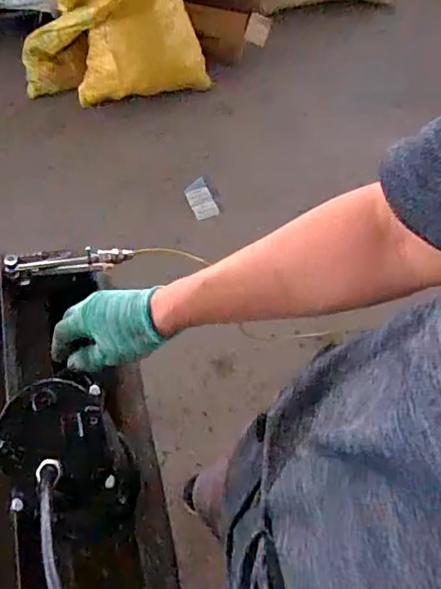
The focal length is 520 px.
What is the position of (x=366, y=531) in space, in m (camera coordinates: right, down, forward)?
(0.076, 0.128, 0.323)

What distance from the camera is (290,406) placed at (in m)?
0.459

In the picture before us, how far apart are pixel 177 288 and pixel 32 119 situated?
1613mm

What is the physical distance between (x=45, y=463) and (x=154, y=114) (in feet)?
5.709

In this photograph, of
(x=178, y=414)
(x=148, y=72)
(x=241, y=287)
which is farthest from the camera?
(x=148, y=72)

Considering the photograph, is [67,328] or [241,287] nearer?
[241,287]

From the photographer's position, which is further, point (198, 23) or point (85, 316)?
point (198, 23)

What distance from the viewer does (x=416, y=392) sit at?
268 mm

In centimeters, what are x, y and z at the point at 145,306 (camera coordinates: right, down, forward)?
(-7.8, 1.0, 51.6)

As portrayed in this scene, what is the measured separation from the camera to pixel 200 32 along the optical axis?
5.862ft

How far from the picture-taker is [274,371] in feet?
4.746

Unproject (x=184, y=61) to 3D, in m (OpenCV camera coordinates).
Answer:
(-0.134, -0.848, 1.778)

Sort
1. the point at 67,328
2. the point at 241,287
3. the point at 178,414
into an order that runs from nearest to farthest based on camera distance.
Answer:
the point at 241,287 → the point at 67,328 → the point at 178,414

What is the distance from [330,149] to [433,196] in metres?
1.707

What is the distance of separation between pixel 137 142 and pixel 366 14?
1.059 m

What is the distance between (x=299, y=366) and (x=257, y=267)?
100.1cm

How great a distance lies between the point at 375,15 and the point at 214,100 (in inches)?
28.67

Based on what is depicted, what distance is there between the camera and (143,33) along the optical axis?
1.595 metres

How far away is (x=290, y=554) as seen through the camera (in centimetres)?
38.2

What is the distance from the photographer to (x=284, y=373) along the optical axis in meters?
1.448

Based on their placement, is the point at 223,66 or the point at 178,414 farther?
the point at 223,66

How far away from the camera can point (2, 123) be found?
1.814 m

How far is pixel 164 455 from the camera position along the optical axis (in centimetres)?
131.8
